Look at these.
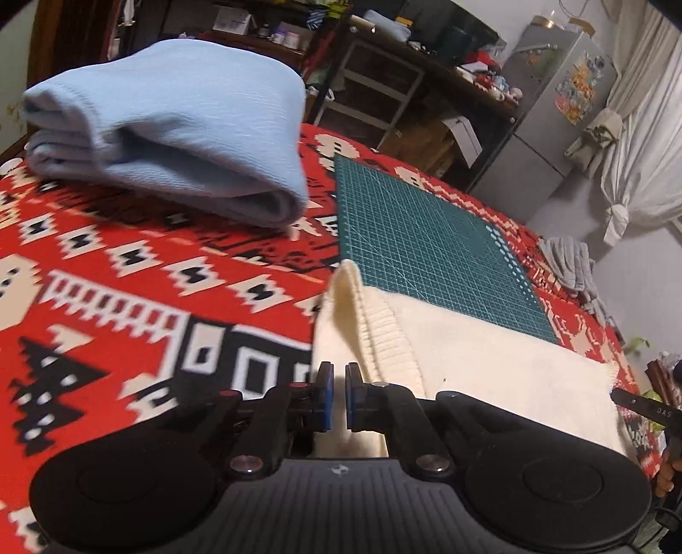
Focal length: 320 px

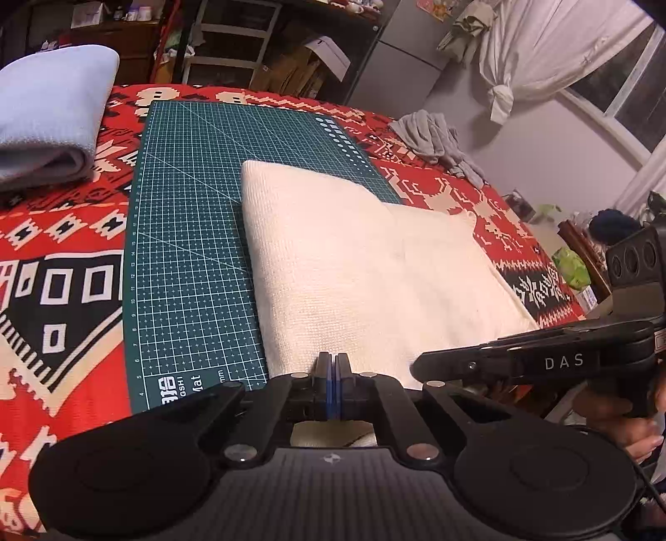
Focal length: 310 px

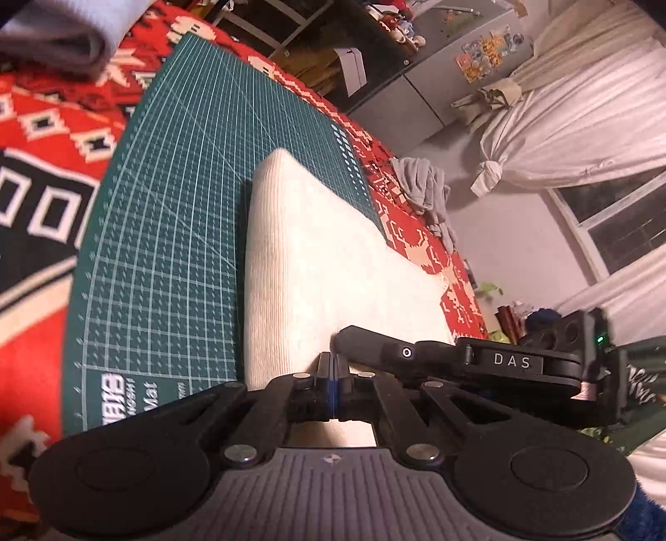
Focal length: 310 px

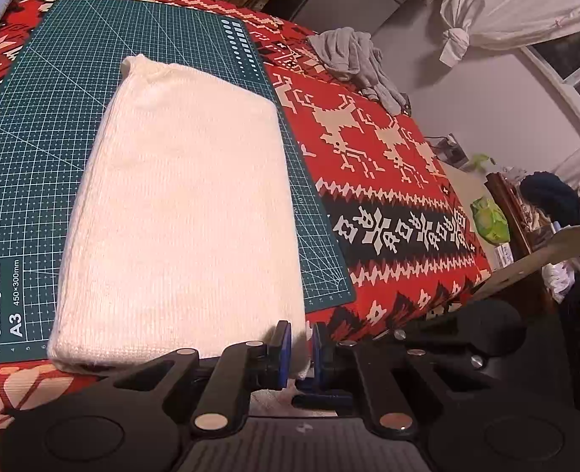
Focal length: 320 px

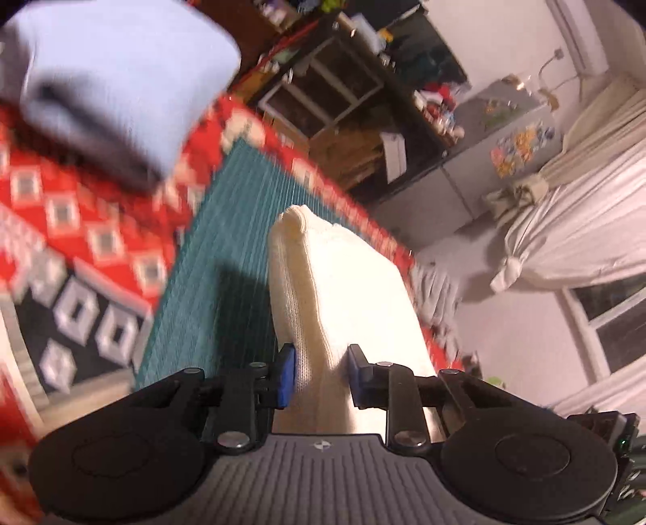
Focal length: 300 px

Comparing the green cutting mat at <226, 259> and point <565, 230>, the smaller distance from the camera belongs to the green cutting mat at <226, 259>.
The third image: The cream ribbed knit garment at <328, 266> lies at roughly 0.19 metres from the camera.
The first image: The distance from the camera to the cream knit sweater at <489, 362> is 0.22 metres.
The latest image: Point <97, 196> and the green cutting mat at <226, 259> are 0.13 metres apart.
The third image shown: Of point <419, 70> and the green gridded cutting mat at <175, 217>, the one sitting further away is point <419, 70>.
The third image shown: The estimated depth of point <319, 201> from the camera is 0.21 metres.
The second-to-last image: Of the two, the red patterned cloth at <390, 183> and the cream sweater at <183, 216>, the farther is the red patterned cloth.
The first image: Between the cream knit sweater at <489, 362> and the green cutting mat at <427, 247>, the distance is 0.14 metres.
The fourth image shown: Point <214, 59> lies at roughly 0.32 metres from the camera.
